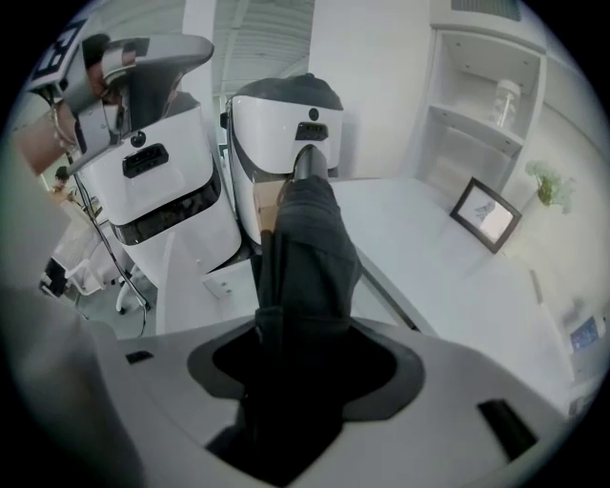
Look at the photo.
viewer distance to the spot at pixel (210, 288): 10.6 in
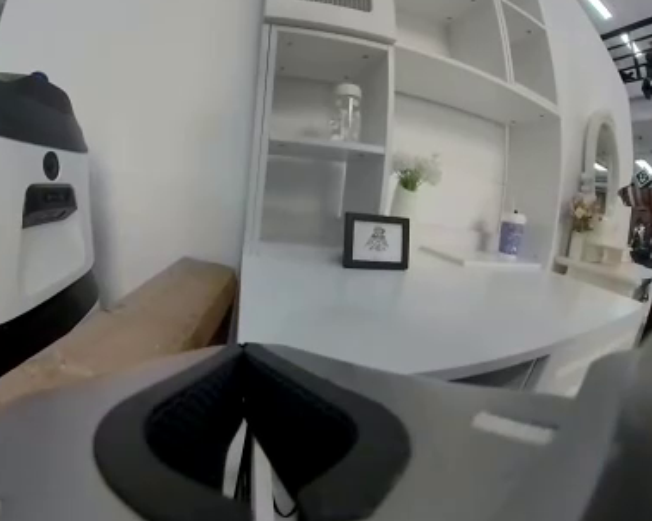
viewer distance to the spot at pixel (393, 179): 26.4 in
